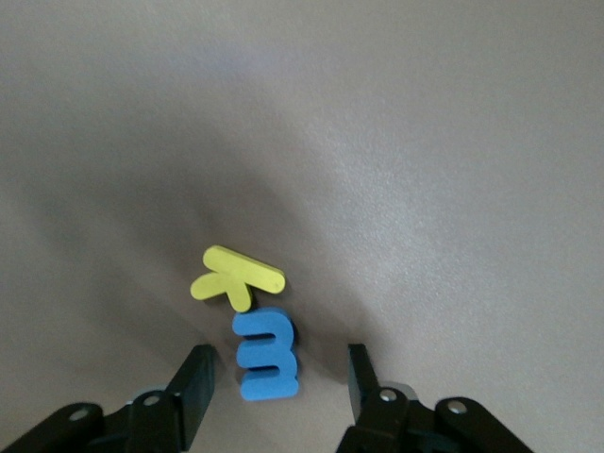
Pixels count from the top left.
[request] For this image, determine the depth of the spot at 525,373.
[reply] Roughly 15.6 cm
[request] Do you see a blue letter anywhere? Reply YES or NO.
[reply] YES
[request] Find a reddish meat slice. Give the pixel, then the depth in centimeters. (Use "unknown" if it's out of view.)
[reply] unknown
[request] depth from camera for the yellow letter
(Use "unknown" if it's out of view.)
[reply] Roughly 14.2 cm
